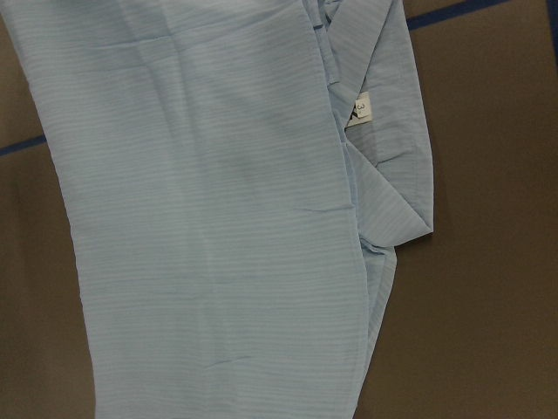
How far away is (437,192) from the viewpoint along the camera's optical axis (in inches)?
12.75

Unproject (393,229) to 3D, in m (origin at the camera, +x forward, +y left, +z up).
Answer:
(0.332, -0.093, -0.017)

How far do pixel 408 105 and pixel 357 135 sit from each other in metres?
0.047

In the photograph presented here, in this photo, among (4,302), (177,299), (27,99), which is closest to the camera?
(177,299)

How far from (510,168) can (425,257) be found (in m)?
0.093

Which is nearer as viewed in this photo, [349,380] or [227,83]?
[349,380]

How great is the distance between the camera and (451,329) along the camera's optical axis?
12.76 inches

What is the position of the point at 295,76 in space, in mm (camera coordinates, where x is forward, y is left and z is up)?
(362, -13, 118)

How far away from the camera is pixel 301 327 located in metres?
0.363

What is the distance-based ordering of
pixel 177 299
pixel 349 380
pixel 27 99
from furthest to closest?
pixel 27 99
pixel 177 299
pixel 349 380

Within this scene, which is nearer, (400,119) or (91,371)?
(400,119)

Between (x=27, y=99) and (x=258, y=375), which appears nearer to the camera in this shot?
(x=258, y=375)

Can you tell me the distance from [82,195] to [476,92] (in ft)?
1.348

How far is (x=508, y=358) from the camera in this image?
1.010 ft

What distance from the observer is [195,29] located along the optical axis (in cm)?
39.2

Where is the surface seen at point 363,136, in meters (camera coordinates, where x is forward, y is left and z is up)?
(0.343, -0.071, 0.061)

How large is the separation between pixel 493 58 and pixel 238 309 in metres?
0.305

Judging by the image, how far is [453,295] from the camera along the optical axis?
0.322 meters

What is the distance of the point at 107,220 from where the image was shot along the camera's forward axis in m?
0.447

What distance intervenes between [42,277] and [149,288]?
174 mm

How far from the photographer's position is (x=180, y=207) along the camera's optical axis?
41.8 cm

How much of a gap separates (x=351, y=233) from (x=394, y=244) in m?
0.036

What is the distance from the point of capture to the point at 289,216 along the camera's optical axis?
1.216ft
